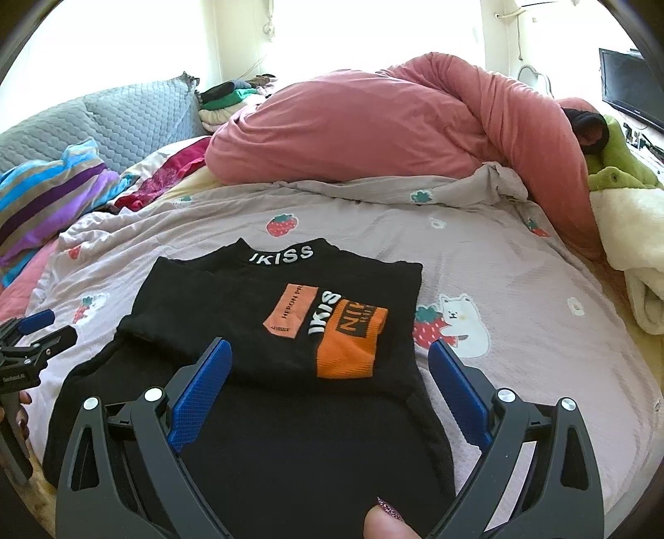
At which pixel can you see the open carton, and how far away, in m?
This image doesn't seem to have an open carton in it.
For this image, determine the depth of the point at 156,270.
approx. 0.330 metres
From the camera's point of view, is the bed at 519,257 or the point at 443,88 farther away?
the point at 443,88
